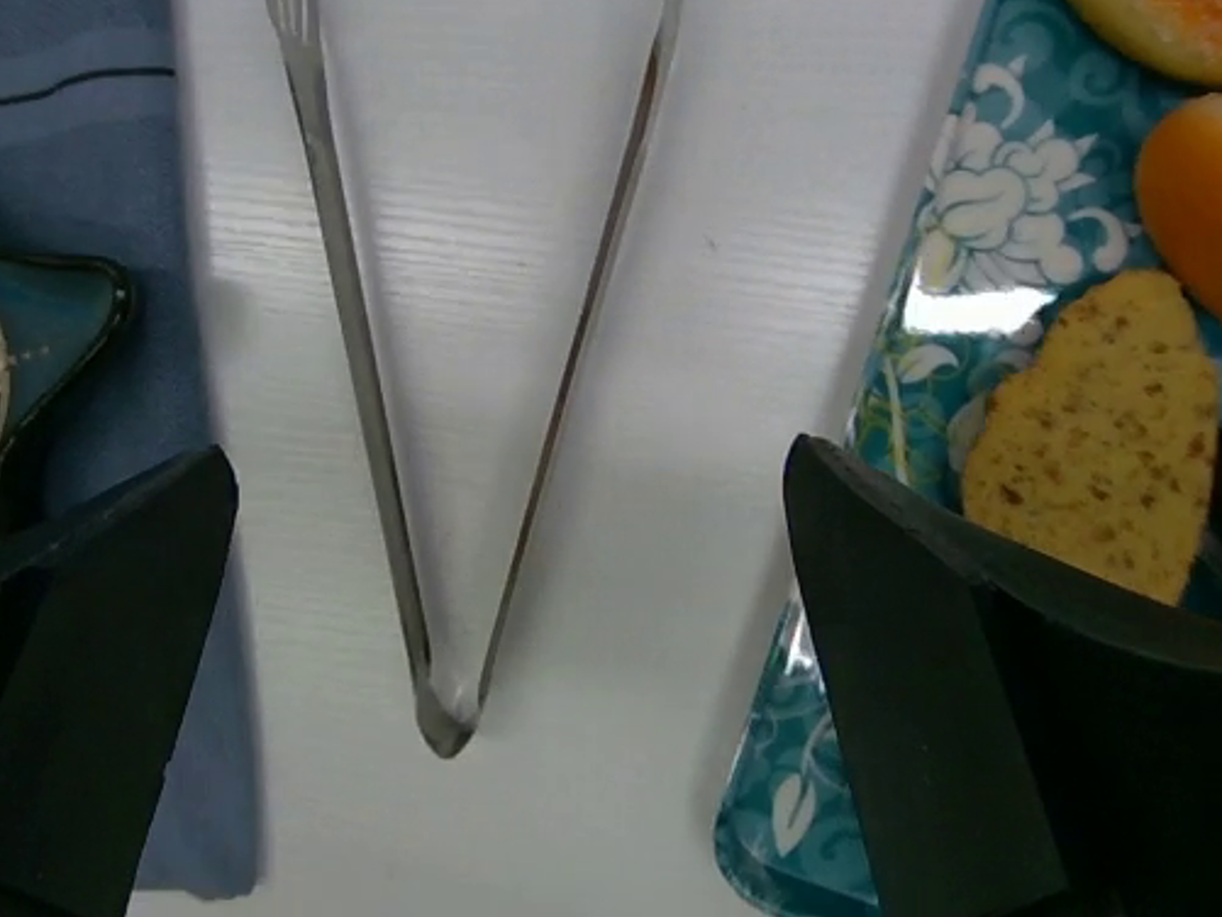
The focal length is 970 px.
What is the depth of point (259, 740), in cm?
31.1
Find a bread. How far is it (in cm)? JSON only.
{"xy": [1091, 457], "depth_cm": 26.3}
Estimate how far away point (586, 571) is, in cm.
30.1
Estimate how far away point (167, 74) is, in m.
0.30
